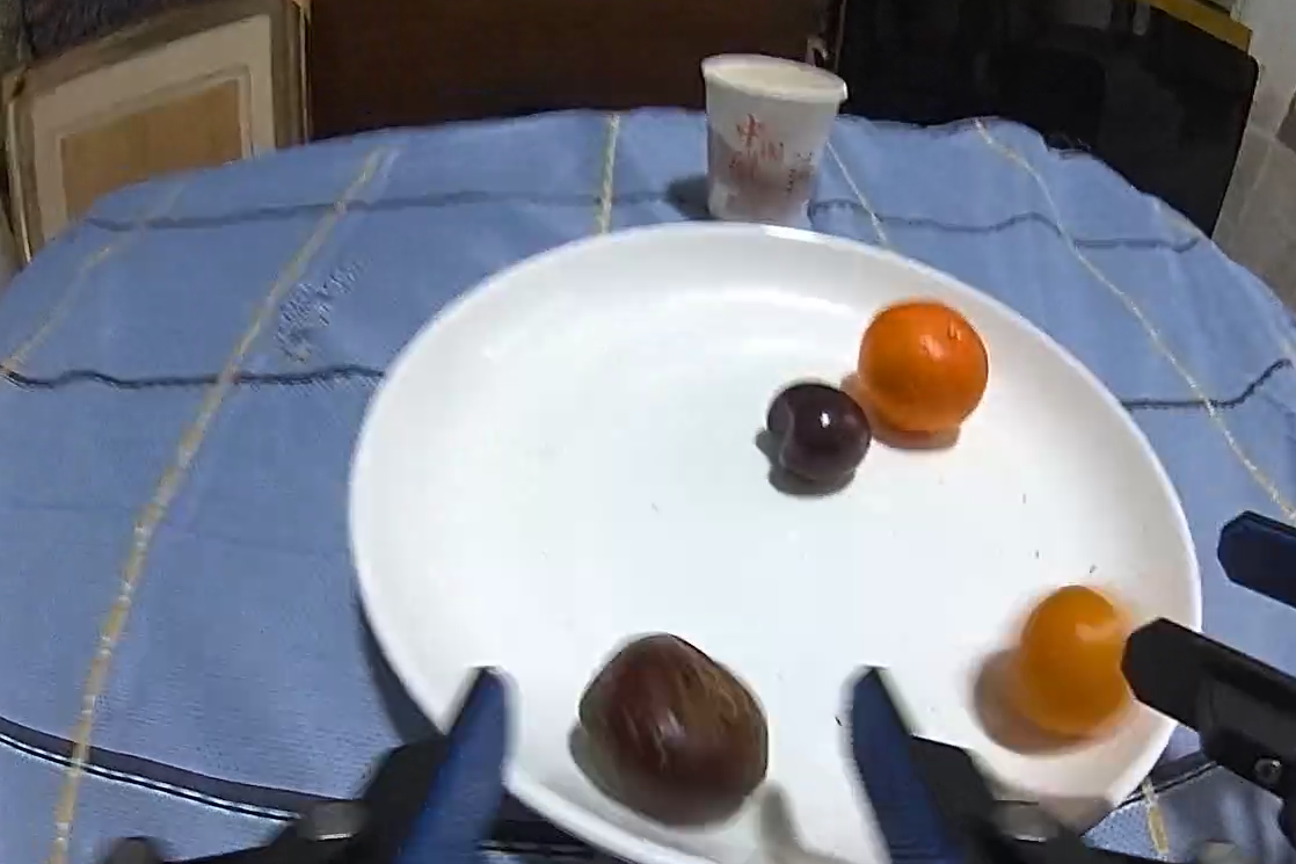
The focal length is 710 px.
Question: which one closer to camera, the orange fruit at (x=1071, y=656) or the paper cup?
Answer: orange fruit

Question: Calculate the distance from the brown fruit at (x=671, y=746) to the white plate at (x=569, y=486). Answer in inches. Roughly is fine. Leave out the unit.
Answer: 4

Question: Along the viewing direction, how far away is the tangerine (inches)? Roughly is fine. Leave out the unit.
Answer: 9

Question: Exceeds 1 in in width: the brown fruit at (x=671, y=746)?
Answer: Yes

